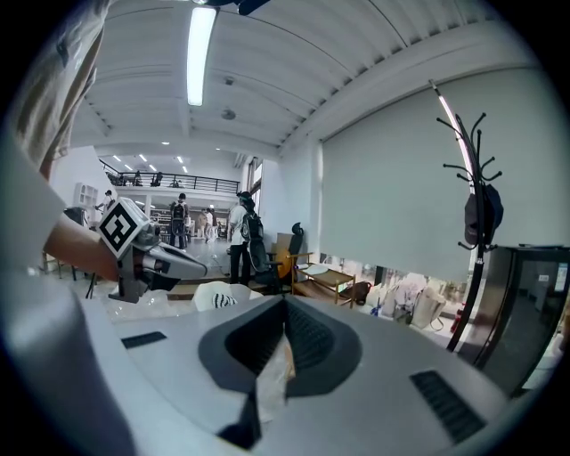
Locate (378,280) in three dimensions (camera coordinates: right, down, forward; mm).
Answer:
(984, 556, 1235)

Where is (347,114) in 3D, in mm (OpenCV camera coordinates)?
(833, -1560, 1415)

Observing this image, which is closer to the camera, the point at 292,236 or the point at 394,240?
the point at 394,240

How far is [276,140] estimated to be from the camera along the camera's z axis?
2.641 metres

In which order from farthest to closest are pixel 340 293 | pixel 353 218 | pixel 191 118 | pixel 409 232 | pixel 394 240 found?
1. pixel 191 118
2. pixel 353 218
3. pixel 340 293
4. pixel 394 240
5. pixel 409 232

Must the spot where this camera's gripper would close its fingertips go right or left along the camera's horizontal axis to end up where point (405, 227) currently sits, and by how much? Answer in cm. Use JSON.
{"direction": "right", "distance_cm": 112.4}

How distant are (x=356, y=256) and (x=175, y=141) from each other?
3640 millimetres

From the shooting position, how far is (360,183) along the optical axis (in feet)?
4.844

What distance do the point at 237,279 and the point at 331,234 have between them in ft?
5.316

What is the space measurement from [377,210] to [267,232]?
261.0 cm

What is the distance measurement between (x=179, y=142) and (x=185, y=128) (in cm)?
38.2

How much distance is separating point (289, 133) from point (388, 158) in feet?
6.500

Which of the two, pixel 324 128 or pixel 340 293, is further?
pixel 324 128

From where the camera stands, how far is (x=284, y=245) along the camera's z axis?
8.370ft

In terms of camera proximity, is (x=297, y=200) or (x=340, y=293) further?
(x=297, y=200)

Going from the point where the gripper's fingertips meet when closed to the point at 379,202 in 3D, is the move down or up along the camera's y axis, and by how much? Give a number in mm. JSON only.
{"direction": "up", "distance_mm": 332}

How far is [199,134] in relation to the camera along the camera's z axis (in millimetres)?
2072

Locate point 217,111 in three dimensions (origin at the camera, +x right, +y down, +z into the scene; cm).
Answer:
(-117.1, -198.6, 170.5)

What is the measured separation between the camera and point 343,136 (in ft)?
5.482

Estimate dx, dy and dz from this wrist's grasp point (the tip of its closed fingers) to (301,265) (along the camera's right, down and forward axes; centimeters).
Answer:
(17.8, 38.0, 141.3)

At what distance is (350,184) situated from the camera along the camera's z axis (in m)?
1.600

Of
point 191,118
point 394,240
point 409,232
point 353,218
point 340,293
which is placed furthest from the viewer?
point 191,118

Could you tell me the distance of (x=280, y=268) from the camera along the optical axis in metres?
1.702

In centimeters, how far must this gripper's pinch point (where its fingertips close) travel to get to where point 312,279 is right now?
175.1

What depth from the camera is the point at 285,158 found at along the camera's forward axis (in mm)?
2785

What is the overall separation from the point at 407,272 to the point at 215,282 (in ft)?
6.729

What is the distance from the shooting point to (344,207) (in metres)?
1.690
